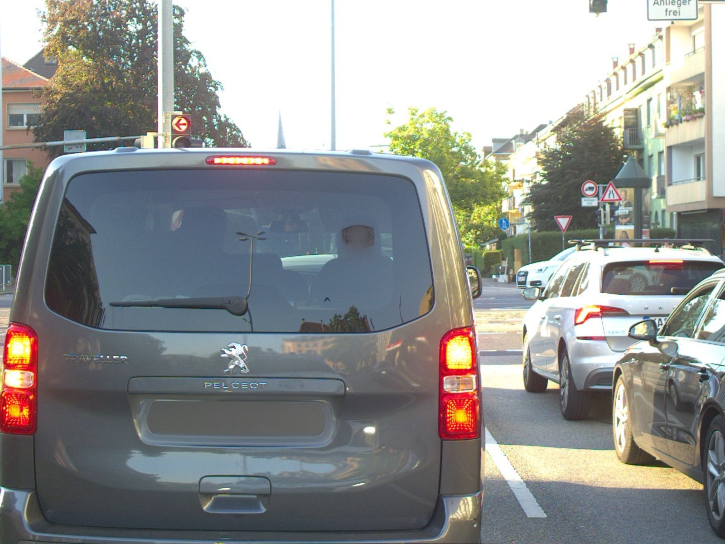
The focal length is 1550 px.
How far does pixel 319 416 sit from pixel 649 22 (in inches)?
702

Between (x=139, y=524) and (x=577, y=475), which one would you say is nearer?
(x=139, y=524)

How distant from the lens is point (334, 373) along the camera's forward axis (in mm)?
5529

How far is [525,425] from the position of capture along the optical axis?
44.7 feet

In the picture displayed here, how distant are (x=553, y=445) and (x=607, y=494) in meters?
2.40

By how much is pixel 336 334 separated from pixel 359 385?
20 cm

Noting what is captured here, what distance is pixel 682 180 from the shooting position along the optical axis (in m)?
73.4

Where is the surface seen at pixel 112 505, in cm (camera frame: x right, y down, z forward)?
(-89, 83, 553)

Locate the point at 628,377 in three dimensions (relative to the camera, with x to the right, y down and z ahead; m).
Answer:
(1.91, 0.75, 11.14)

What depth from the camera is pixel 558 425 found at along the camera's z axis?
1362 centimetres

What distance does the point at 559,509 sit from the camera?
30.6ft

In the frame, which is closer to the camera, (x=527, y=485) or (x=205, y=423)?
(x=205, y=423)

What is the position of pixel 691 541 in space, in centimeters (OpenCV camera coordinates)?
(173, 140, 817)

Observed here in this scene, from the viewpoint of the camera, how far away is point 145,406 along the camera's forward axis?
18.2 feet

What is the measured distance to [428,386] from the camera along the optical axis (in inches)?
219

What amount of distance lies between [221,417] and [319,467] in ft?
1.29

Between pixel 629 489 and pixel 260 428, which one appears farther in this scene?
pixel 629 489

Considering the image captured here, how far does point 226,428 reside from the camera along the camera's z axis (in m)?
5.53

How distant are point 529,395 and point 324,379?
1099 centimetres

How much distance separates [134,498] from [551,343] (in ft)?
34.1

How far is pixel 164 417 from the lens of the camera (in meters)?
5.58
